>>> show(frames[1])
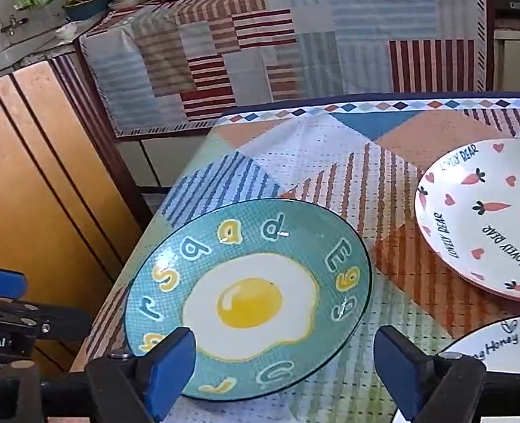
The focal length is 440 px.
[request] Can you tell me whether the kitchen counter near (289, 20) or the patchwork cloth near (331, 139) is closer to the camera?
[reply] the patchwork cloth
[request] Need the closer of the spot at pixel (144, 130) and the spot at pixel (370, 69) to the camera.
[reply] the spot at pixel (370, 69)
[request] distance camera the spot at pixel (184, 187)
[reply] 521 millimetres
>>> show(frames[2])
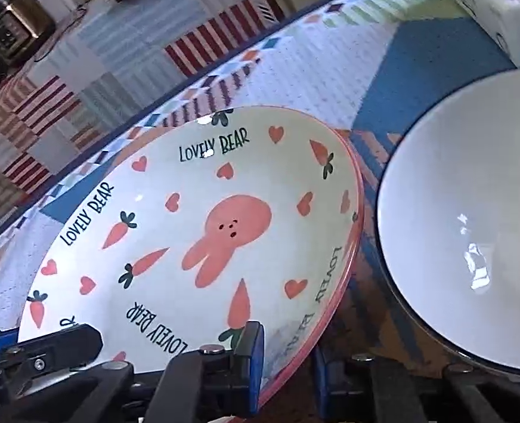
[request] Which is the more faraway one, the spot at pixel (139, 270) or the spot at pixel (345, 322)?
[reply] the spot at pixel (139, 270)
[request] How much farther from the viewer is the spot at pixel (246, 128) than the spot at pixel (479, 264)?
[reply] 80 millimetres
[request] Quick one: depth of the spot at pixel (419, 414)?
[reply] 68 millimetres
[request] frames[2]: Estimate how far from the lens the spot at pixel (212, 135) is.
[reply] 238 millimetres
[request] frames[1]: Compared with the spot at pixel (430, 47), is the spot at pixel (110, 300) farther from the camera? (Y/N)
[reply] N
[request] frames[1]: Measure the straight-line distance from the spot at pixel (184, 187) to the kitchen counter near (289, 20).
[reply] 901 millimetres
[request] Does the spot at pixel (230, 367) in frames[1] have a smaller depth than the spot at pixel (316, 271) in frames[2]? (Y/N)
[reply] N
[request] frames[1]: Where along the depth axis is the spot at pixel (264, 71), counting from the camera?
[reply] 1361 millimetres
